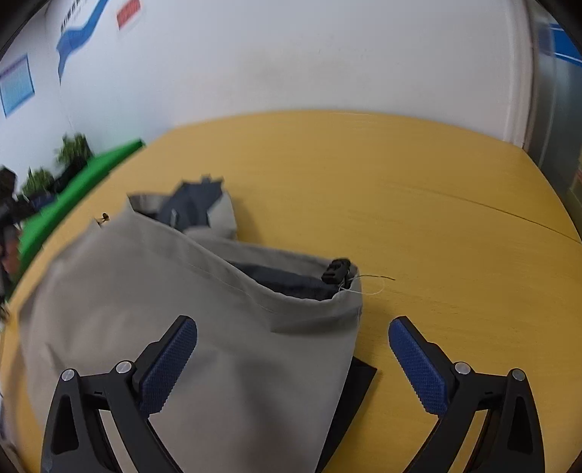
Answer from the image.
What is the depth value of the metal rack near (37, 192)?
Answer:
Not visible
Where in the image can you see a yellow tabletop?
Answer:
(429, 200)
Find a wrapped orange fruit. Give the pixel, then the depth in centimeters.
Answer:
Wrapped orange fruit not found
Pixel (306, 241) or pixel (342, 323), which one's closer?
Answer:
Pixel (342, 323)
